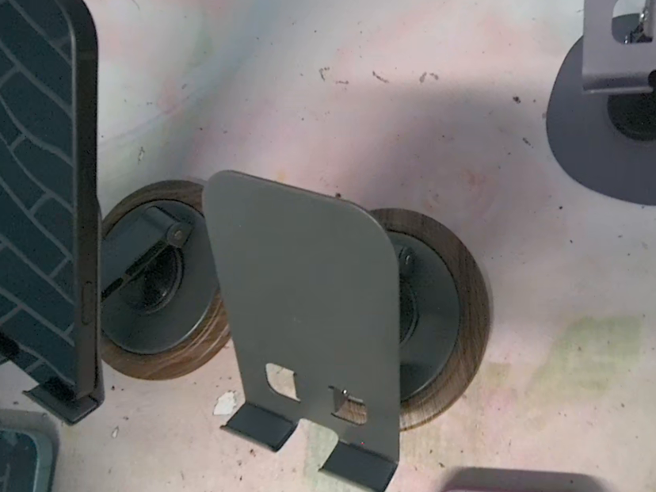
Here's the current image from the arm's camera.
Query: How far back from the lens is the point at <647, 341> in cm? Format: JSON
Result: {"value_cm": 19.6}
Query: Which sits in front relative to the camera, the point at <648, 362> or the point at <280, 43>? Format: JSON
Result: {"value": "point at <648, 362>"}
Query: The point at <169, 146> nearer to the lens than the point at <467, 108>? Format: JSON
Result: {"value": false}
